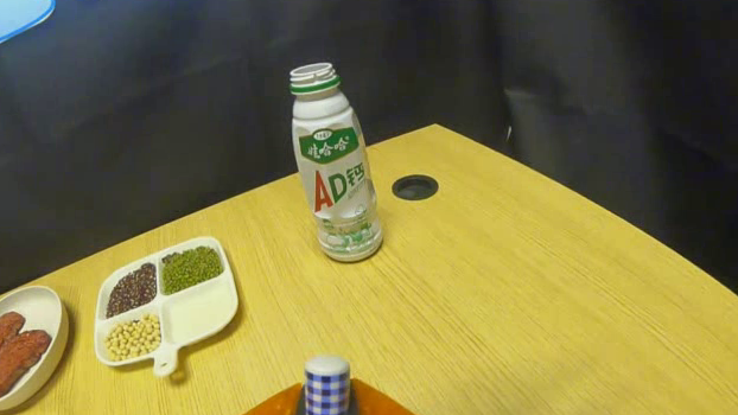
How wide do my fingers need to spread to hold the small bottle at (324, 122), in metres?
0.052

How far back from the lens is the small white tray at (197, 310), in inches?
12.7

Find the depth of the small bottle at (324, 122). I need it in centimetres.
26.9

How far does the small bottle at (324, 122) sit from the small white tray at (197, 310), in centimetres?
21.0

